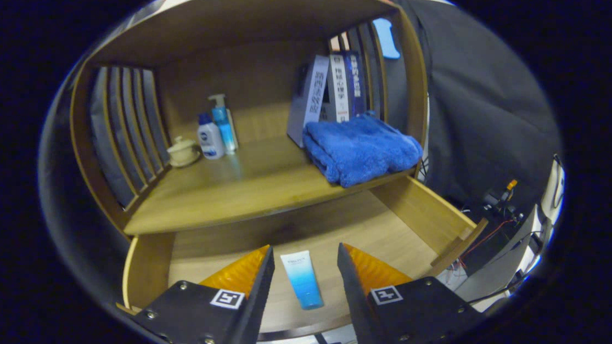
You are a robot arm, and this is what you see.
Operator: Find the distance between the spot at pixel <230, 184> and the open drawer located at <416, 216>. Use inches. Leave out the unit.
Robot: 13.2
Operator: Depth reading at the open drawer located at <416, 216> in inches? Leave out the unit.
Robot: 10.6
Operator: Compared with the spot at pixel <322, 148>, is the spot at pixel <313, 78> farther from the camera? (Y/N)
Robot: Y
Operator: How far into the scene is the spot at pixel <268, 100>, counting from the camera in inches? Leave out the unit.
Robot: 18.9
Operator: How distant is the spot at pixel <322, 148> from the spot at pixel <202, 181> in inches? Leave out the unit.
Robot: 9.4
